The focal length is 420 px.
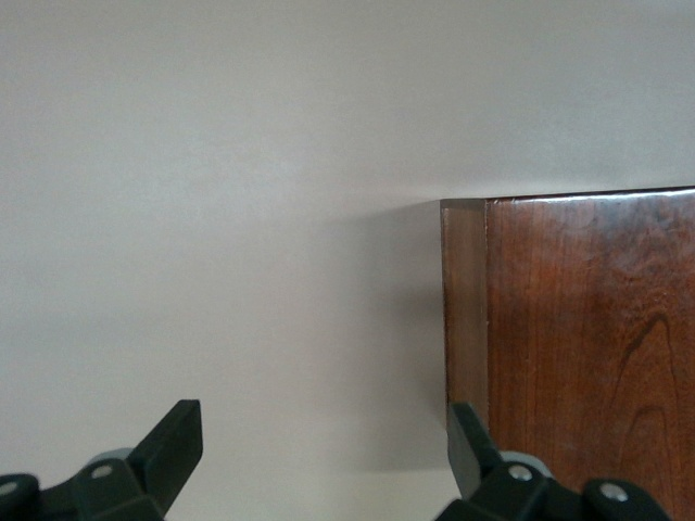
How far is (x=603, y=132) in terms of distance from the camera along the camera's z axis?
0.56 meters

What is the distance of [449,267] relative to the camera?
1.807 ft

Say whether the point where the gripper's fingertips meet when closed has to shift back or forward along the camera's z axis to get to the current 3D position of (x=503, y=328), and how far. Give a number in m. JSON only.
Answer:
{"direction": "forward", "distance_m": 0.222}

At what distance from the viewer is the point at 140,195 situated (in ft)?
1.92

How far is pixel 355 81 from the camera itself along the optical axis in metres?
0.56

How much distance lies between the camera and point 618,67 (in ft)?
1.79

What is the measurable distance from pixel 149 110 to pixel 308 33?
239 mm

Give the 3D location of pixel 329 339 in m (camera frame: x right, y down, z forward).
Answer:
(-0.031, 0.107, 0.611)

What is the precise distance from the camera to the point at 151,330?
0.61 metres

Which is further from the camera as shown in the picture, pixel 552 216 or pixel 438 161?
pixel 438 161

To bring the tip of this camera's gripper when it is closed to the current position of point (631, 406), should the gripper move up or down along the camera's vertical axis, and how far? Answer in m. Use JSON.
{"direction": "down", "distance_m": 0.072}

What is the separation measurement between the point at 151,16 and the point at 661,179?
717 mm

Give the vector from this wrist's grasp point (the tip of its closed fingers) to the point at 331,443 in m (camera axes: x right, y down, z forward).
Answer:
(-0.019, 0.208, 0.471)

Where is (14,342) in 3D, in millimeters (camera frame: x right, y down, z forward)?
(-501, 115, 622)

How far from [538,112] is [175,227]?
0.52 m

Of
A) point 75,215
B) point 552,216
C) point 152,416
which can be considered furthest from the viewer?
point 152,416

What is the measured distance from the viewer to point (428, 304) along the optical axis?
60.0 centimetres

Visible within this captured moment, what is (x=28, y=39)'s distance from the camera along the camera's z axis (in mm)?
558

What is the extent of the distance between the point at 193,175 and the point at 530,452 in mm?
527

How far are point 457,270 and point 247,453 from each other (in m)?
0.42

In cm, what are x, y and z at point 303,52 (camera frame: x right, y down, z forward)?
(-6.3, -28.1, 55.3)

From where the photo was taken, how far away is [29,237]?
1.961 feet

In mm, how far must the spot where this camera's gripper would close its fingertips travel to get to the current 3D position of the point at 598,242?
323

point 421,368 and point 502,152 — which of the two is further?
point 421,368

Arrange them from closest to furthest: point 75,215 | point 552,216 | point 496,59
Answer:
point 552,216, point 496,59, point 75,215

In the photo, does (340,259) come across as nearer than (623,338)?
No

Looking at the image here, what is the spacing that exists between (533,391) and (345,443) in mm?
336
